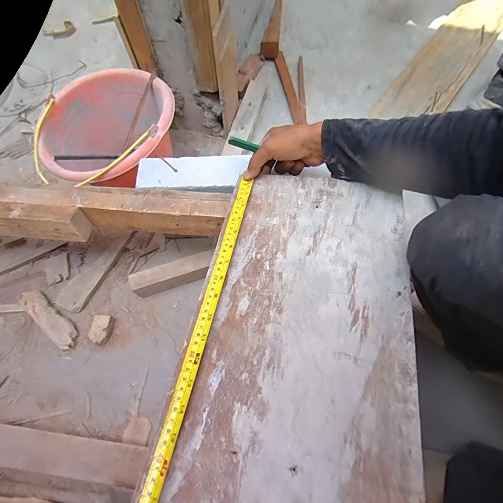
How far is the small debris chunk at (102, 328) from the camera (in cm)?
61.1
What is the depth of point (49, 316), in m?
0.608
